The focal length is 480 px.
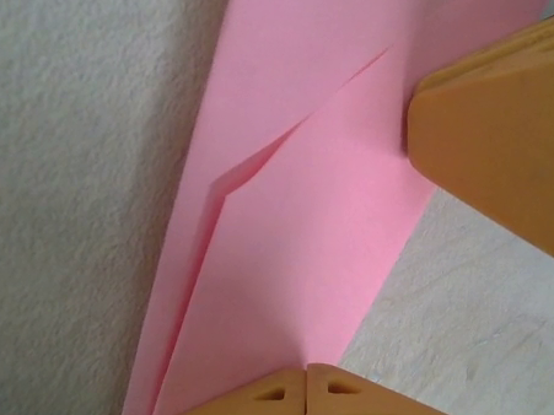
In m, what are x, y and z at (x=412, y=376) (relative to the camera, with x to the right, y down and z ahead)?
(0.035, 0.043, 0.120)

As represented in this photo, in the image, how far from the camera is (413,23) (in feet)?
0.281

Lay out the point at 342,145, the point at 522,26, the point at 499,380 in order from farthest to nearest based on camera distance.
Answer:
the point at 499,380
the point at 522,26
the point at 342,145

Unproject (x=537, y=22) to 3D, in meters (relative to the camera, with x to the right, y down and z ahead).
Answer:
(0.057, -0.040, 0.102)

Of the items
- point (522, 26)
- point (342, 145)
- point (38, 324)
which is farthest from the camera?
point (522, 26)

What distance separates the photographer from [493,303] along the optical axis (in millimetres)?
139

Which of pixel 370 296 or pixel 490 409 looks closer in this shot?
pixel 370 296

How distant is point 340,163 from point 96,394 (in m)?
0.052

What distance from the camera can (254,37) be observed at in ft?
0.221

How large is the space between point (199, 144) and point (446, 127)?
0.146 feet

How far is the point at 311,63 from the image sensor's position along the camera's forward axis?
0.074 m

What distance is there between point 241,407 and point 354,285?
33mm

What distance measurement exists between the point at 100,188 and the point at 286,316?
1.55 inches

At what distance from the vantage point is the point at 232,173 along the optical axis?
0.232ft

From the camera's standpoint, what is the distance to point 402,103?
0.090 m

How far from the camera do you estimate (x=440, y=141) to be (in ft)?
0.281

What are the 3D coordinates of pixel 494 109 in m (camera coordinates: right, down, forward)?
(0.035, -0.016, 0.075)

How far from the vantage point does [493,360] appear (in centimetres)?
14.8

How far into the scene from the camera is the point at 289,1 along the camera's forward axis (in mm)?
69

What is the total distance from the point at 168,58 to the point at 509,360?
0.488ft

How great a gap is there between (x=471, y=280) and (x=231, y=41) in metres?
0.095

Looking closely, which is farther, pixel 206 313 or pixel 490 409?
pixel 490 409

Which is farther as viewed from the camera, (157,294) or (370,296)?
(370,296)
